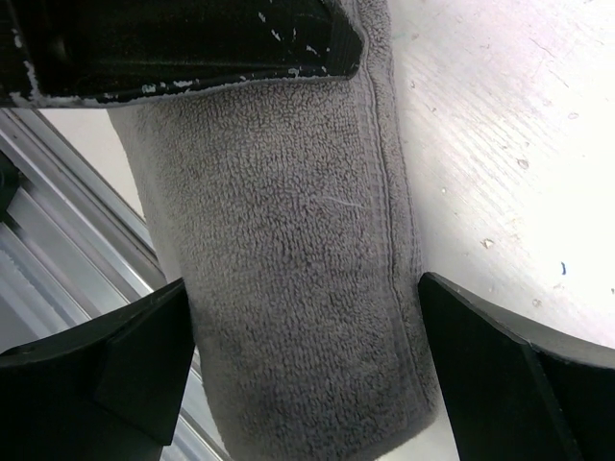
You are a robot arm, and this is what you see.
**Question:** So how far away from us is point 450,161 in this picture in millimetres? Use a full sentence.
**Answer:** Along the camera's viewing axis, point 450,161 is 163 millimetres out.

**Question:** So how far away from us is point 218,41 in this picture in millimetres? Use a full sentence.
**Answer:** Along the camera's viewing axis, point 218,41 is 87 millimetres out.

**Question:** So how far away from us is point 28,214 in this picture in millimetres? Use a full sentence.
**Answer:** Along the camera's viewing axis, point 28,214 is 240 millimetres out.

